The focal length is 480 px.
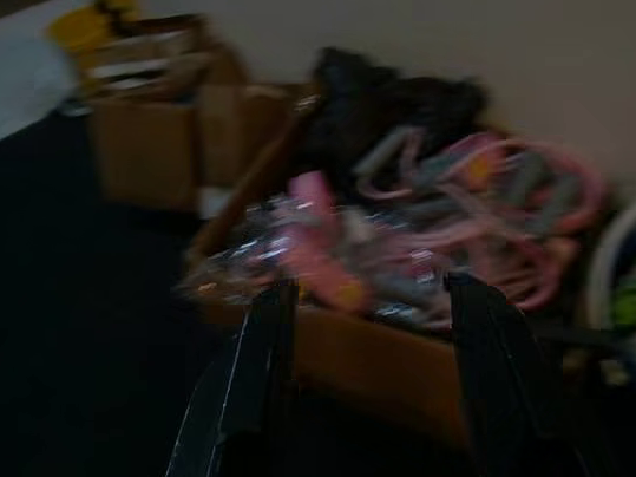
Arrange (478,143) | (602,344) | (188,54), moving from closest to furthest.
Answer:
(602,344)
(478,143)
(188,54)

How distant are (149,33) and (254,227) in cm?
69.0

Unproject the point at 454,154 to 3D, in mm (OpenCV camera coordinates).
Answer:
(196, -121, 684)

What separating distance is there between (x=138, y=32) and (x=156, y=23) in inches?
1.84

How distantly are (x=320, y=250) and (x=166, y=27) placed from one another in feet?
2.57

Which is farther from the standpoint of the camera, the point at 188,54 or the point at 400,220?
the point at 188,54

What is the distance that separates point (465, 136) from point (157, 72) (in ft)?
2.16

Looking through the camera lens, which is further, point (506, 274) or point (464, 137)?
point (464, 137)

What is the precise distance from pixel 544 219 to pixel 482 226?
79mm

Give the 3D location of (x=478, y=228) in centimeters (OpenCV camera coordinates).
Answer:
(20.9, -1.3, 62.4)

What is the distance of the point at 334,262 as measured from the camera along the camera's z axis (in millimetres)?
635

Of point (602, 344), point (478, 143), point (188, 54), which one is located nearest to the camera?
point (602, 344)

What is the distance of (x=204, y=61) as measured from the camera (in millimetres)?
1082

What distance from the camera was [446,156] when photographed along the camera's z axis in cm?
68.3

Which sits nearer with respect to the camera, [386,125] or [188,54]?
[386,125]

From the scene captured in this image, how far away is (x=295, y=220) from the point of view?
65.7 centimetres

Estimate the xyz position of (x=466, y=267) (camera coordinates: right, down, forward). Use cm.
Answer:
(18.8, 3.6, 60.9)

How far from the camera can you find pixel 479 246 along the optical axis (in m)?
0.62

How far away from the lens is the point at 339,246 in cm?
66.2

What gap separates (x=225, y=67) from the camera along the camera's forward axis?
1.12 m

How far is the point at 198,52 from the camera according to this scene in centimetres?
109.4

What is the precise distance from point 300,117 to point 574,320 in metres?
0.54

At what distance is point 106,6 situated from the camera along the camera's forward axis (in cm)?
110.6
